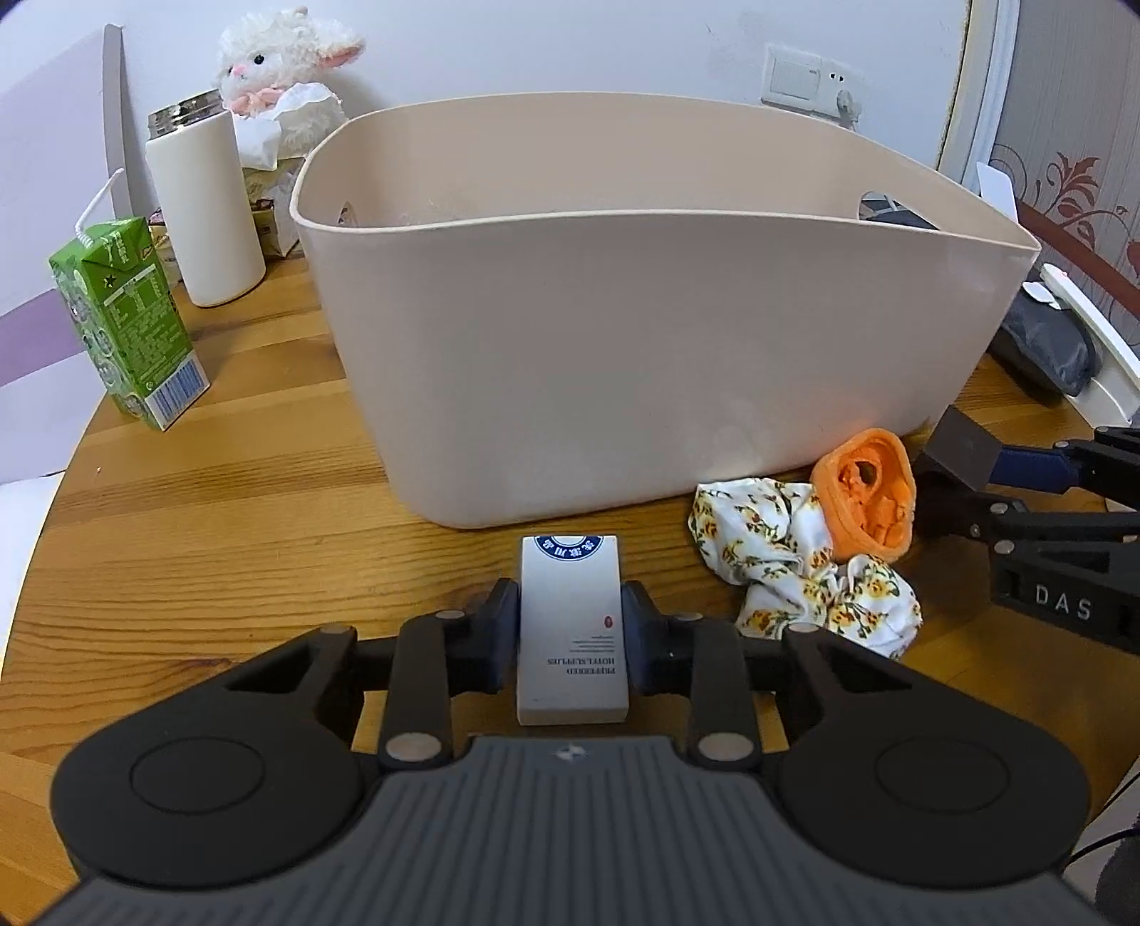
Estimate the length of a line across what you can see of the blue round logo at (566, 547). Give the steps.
True span ≈ 1.8 cm
Endpoints: (538, 547), (598, 548)
Span in the image = sqrt((598 - 538)^2 + (548 - 547)^2) = 60 px
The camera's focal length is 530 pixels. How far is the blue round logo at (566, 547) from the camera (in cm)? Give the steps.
Distance from the camera = focal length * true span / span in the image = 530 * 1.8 / 60 = 15.9 cm
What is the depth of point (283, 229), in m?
0.350
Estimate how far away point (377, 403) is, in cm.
13.7
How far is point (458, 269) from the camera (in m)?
0.101
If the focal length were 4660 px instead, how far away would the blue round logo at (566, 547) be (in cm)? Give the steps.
Distance from the camera = focal length * true span / span in the image = 4660 * 1.8 / 60 = 139.8 cm
